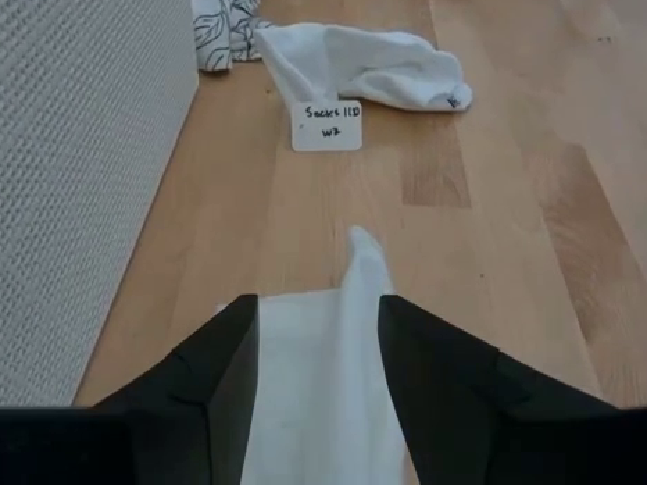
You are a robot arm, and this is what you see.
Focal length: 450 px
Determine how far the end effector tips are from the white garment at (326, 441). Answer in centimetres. About 10.4 cm
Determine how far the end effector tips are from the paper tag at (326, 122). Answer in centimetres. About 22.9 cm
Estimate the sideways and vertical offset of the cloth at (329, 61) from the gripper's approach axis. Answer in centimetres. 2.5 cm right, then 6.5 cm up
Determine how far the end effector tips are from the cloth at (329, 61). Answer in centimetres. About 26.0 cm
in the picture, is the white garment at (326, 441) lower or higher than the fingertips Lower
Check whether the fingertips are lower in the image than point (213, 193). Yes
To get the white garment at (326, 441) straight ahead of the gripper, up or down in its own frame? Down
